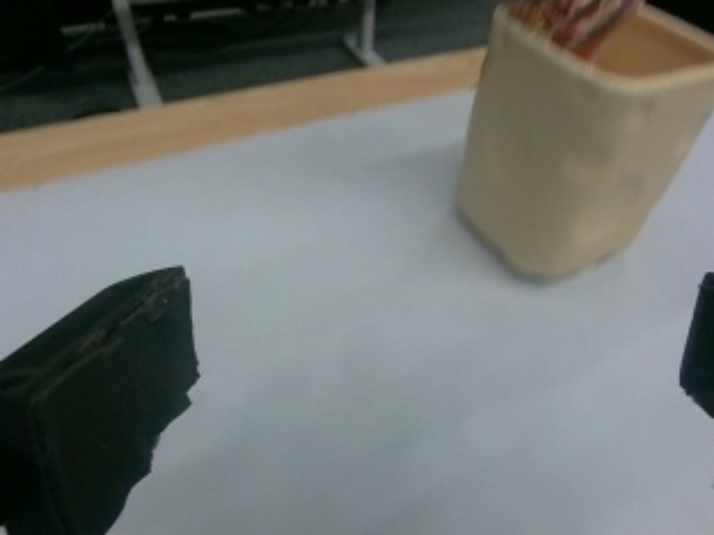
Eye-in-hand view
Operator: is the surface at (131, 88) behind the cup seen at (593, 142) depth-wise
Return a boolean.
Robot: true
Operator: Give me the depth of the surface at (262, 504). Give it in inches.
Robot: 6.9 in
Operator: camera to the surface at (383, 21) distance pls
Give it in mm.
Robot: 1997 mm
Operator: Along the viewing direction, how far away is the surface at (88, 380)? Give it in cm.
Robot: 6.4 cm
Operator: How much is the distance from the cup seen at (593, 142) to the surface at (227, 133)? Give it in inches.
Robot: 10.4 in
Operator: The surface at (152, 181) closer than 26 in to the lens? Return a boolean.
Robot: true
